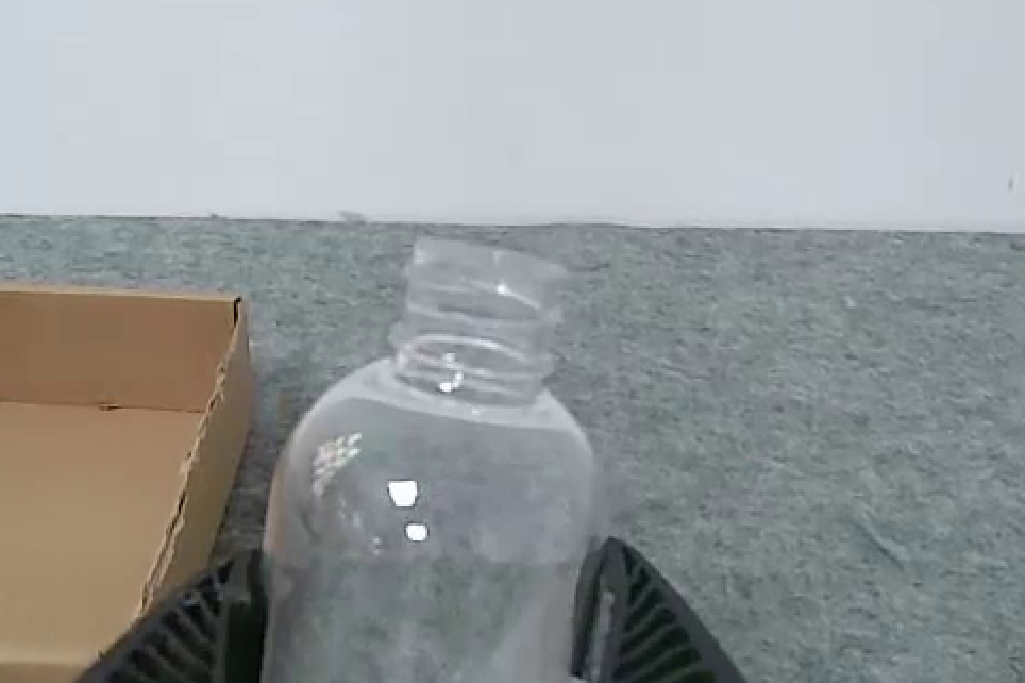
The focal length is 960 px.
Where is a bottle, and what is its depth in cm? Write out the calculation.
Location: (432, 522)
Opposite edges: (267, 553), (572, 585)
Apparent size = sqrt((572 - 267)^2 + (585 - 553)^2) = 307 px
Real size: about 4.0 cm
Depth = focal length * real size / apparent size = 960 * 4.0 / 307 = 12.5 cm
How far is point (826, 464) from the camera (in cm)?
36.1
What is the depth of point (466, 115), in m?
0.464
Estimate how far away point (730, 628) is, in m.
0.301
